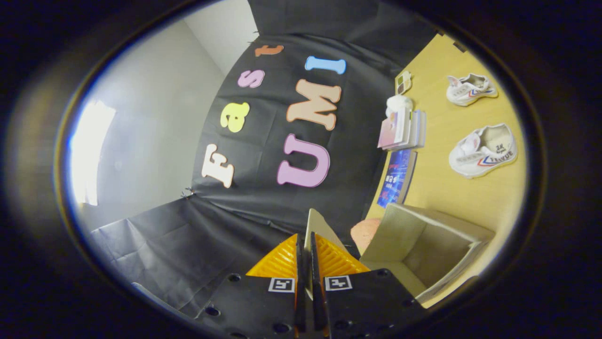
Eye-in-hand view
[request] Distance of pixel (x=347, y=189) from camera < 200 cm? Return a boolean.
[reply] true
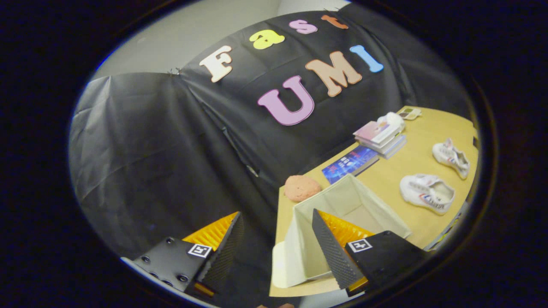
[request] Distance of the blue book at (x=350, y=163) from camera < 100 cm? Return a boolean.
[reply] true
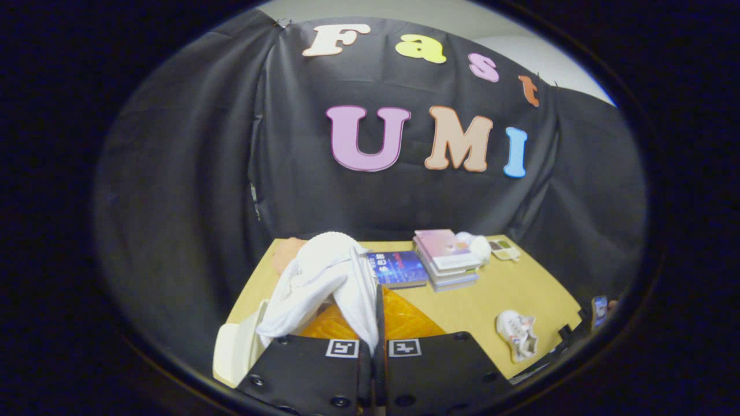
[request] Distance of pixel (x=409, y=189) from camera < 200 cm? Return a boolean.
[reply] true
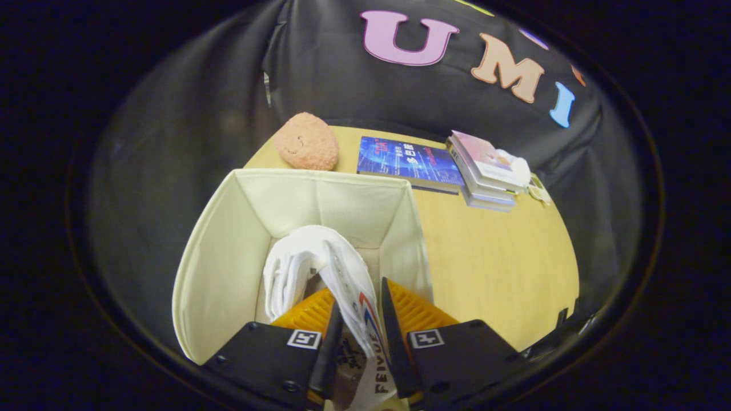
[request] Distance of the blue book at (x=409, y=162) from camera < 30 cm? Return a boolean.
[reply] false
